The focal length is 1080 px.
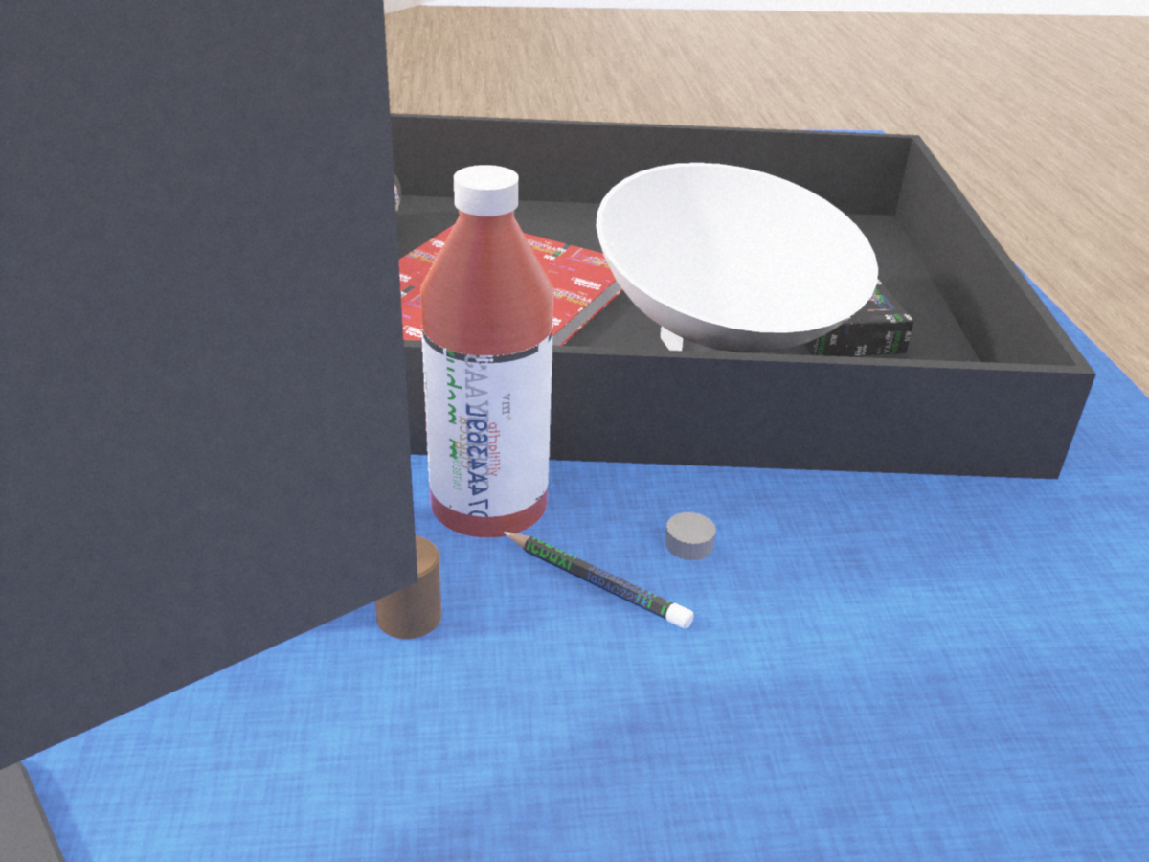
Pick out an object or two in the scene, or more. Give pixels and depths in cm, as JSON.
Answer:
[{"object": "pencil", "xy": [604, 580], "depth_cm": 55.1}, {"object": "bottle", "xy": [487, 364], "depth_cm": 52.5}]

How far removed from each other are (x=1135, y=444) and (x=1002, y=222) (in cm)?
256.4

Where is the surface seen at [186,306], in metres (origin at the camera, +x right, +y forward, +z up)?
(-0.116, 0.320, 0.037)

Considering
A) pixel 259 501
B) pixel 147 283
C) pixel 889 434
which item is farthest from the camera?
pixel 889 434

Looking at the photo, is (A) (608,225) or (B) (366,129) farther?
(A) (608,225)

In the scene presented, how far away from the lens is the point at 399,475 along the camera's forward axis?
406 millimetres

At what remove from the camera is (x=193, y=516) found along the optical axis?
0.358 m

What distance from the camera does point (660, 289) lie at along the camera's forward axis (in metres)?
0.727

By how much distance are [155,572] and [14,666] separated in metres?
0.050

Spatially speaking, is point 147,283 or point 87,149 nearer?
point 87,149

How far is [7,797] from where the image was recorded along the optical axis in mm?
430

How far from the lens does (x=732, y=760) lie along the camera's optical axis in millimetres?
470

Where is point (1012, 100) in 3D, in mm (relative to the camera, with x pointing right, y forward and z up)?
(1626, 3996, 1228)

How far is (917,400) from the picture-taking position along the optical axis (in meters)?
0.622

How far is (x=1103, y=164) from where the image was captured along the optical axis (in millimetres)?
3459

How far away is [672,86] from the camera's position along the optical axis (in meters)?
3.973

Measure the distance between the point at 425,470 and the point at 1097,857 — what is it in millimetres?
390

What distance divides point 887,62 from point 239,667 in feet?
14.439
